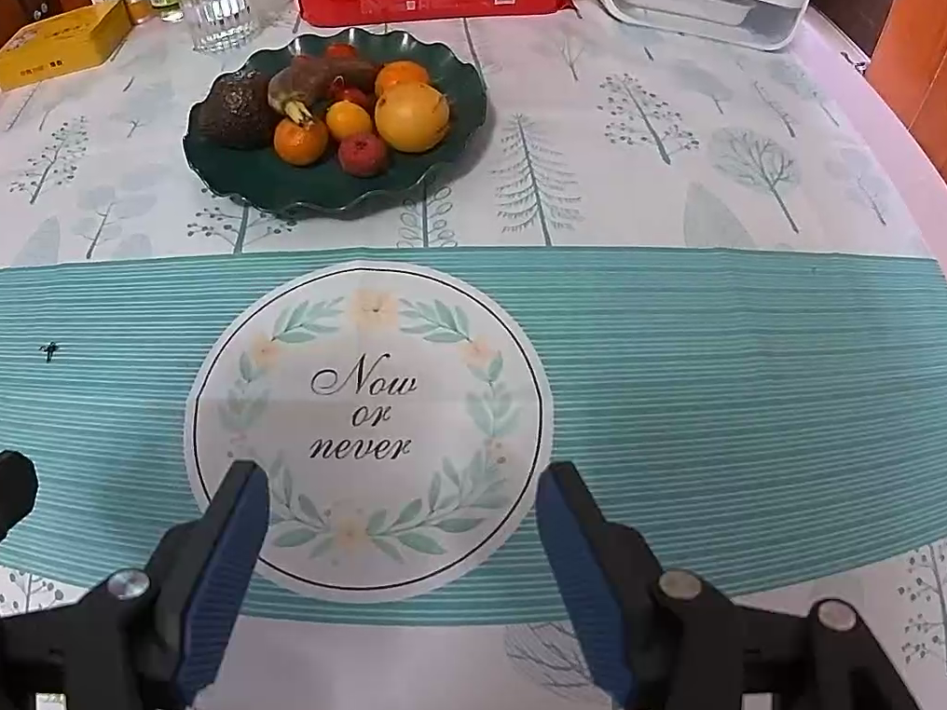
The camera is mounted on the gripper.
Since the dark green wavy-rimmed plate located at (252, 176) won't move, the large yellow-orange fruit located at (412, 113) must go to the left in the image to meet it.
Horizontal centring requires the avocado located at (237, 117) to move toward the right.
